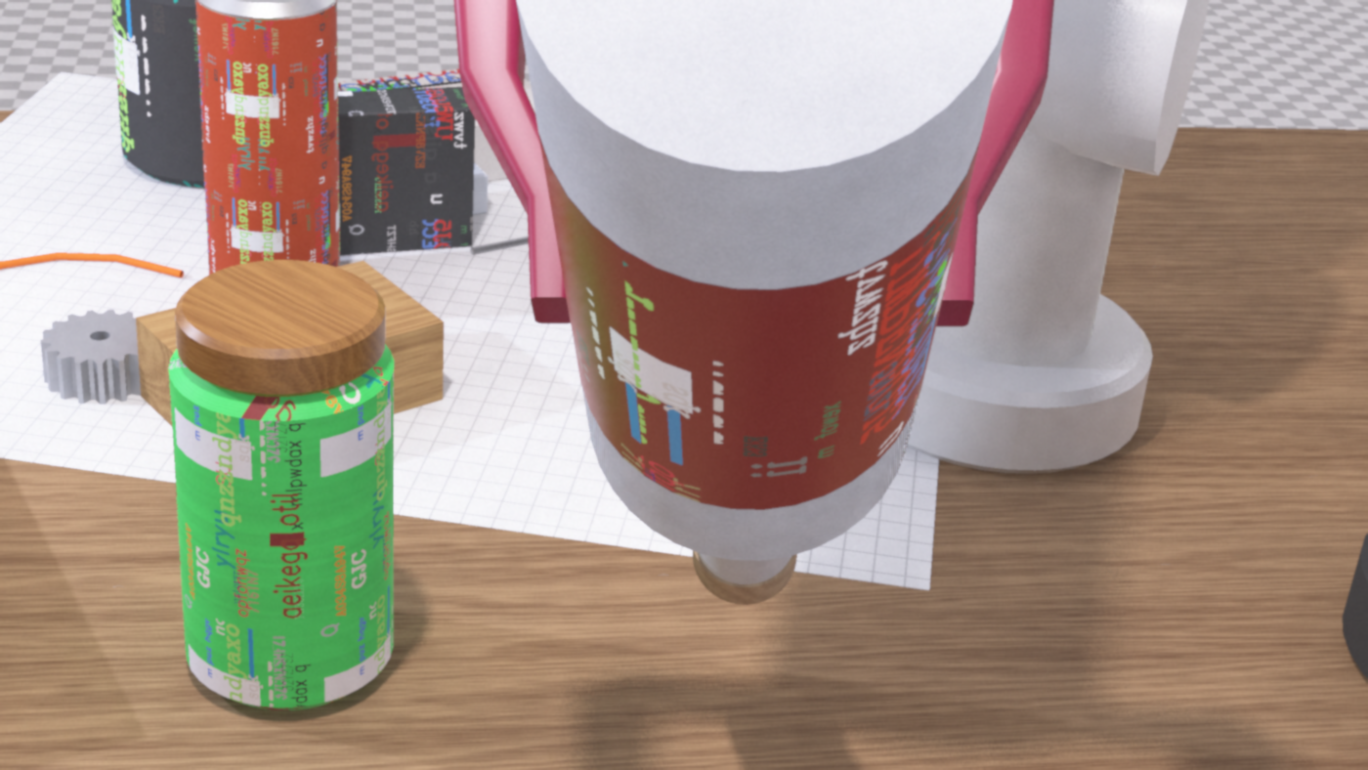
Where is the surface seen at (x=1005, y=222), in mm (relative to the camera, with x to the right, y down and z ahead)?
(117, -59, 742)

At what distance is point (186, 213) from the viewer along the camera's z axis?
91.1 cm

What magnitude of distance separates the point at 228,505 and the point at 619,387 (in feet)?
0.71

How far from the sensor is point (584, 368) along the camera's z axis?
0.42 metres

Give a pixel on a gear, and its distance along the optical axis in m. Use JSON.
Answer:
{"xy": [92, 357], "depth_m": 0.759}

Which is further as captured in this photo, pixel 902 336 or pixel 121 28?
pixel 121 28

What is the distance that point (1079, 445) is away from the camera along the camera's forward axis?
0.76 metres

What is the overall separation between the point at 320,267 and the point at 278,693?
127 millimetres

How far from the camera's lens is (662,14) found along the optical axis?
303 mm

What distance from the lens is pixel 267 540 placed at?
580 millimetres

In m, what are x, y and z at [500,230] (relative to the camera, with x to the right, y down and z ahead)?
(-0.082, -0.070, 0.920)

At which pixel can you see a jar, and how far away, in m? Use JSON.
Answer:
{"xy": [284, 482], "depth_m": 0.571}

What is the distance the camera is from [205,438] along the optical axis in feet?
1.87

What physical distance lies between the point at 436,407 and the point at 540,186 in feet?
1.10

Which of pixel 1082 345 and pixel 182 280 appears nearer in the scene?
pixel 1082 345

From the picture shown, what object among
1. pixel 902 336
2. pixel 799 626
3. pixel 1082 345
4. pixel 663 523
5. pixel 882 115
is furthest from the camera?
pixel 1082 345

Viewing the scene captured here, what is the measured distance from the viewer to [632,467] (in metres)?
0.44

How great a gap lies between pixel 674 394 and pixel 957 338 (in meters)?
0.41

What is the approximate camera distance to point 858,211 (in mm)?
311
